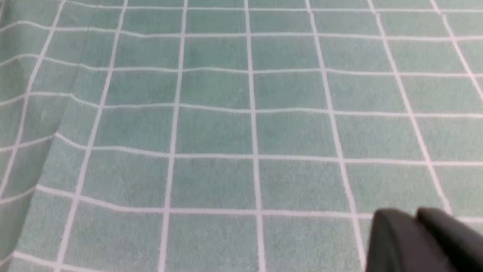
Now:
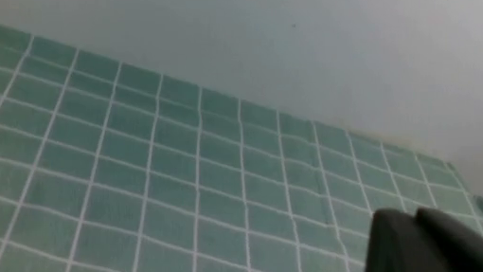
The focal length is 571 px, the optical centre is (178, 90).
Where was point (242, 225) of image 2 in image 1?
[445, 34]
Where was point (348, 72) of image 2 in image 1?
out of view
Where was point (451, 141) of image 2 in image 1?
out of view
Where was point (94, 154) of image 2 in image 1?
[242, 8]
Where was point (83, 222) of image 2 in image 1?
[254, 72]
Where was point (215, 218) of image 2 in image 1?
[407, 36]
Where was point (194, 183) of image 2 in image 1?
[369, 8]
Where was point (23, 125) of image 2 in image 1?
[159, 1]
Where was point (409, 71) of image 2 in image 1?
out of view
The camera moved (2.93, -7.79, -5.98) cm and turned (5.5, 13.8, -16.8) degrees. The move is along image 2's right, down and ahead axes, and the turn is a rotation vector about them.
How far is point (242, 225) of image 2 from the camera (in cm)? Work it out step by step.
In image 1: (445, 34)
Lens distortion: small
With the camera's turn undone = (445, 34) rotated by (-5.5, -13.8, 16.8) degrees = (290, 145)
Parallax in y = 145 - 225 = -80 px
Pixels from centre = 145 - 90 = 55 px
Depth = (focal length * move down - pixels from centre * move ahead) / parallax = (571 * (-7.79) - 55 * (-5.98)) / (-80) = (-4448.09 - (-328.9)) / (-80) = -4119.19 / (-80) = 51.5 cm
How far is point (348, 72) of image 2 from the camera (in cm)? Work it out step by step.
In image 1: out of view, so can't triangulate
Depth: about 65.4 cm
